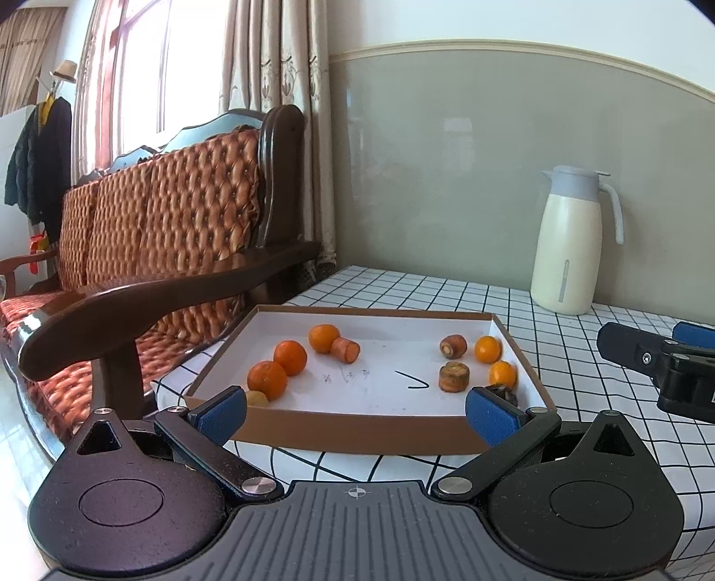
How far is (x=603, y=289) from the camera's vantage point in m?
0.603

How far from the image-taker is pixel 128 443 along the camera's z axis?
0.213 feet

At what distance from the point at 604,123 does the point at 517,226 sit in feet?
1.091

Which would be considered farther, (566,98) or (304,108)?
(304,108)

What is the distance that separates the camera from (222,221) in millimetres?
711

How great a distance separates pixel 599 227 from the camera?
0.485 metres

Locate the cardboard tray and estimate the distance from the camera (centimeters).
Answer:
[367,431], 26.0 centimeters

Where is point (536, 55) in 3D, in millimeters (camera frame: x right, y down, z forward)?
(395, -557, 496)

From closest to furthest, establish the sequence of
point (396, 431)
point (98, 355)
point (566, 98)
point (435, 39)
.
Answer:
point (396, 431), point (98, 355), point (566, 98), point (435, 39)

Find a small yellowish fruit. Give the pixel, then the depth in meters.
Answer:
[257,398], 0.305 meters

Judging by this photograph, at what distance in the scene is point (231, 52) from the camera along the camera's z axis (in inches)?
27.26

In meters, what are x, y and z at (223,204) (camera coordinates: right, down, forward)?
(-0.312, -0.242, 0.709)

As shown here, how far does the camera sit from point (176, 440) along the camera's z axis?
0.073 m

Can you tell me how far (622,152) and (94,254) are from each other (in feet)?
5.650

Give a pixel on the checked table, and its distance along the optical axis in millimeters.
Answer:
(581, 358), 403 millimeters

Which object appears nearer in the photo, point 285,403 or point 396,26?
point 285,403

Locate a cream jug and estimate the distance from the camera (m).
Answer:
(570, 242), 0.499 m

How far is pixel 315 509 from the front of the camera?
0.053 m

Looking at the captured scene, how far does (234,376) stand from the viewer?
0.356m

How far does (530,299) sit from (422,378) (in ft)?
1.261

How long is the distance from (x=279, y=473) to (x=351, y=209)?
2.244ft

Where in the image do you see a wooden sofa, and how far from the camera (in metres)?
(179,224), 0.778 metres
